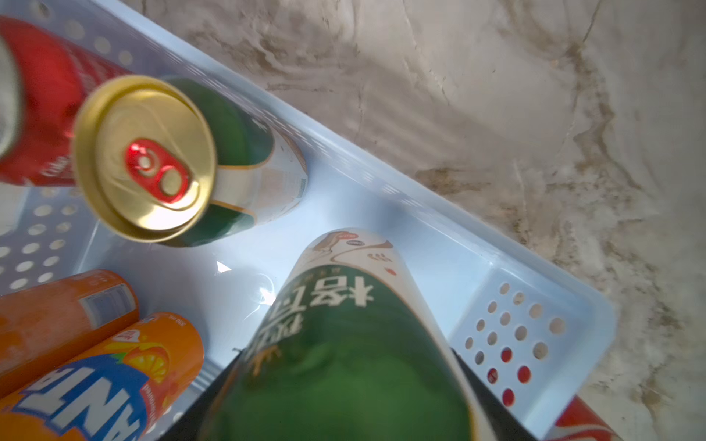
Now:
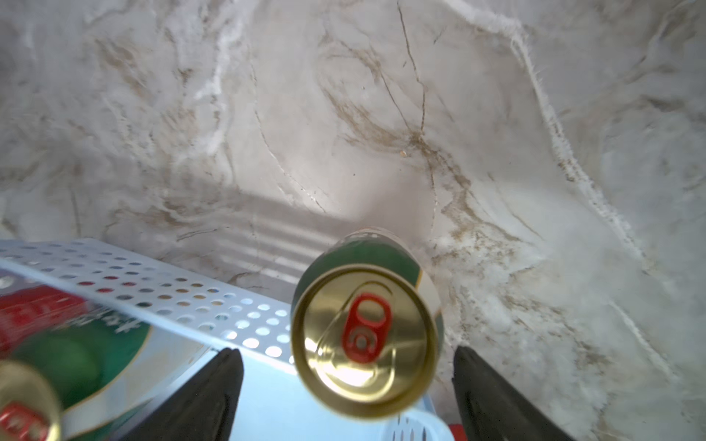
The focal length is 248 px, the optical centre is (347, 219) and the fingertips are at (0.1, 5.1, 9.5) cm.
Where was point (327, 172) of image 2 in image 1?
[465, 59]
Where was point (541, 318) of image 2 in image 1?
[633, 272]
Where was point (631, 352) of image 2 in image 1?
[702, 322]
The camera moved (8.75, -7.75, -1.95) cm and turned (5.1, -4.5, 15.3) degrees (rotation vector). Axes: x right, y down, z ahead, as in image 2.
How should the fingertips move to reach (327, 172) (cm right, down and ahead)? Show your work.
In image 1: (465, 59)
Lens distortion: small
With the camera's turn undone = (465, 59) rotated by (-5.1, 4.5, -15.3) degrees = (439, 57)
Shift in y = 57 - 172 = -115 px
Pixels from centre = 57 - 219 = -162 px
Depth = (focal length * move down - pixels from centre * move ahead) / shift = (248 * (-7.75) - (-162) * (-1.95)) / (-115) = (-1922 - 315.9) / (-115) = -2237.9 / (-115) = 19.5 cm
Right of the camera ~ -1.6 cm
Down from the camera ~ -3.4 cm
Offset = (right, down, depth) - fingertips = (-1.6, -3.4, 19.5) - (0.1, 5.1, 9.5) = (-1.7, -8.5, 10.0) cm
Between the fingers? no
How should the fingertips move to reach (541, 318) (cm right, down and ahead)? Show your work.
In image 1: (633, 272)
Lens distortion: small
With the camera's turn undone = (633, 272) rotated by (-5.1, 4.5, -15.3) degrees = (694, 212)
Shift in x = 694 - 541 = 153 px
Pixels from centre = 694 - 347 = 347 px
Depth = (focal length * move right - pixels from centre * move ahead) / shift = (248 * 8.75 - 347 * (-1.95)) / 153 = (2170 - (-676.65)) / 153 = 2846.65 / 153 = 18.6 cm
Right of the camera ~ 14.6 cm
Down from the camera ~ 7.0 cm
Offset = (right, down, depth) - fingertips = (14.6, 7.0, 18.6) - (0.1, 5.1, 9.5) = (14.5, 1.9, 9.1) cm
Between the fingers? no
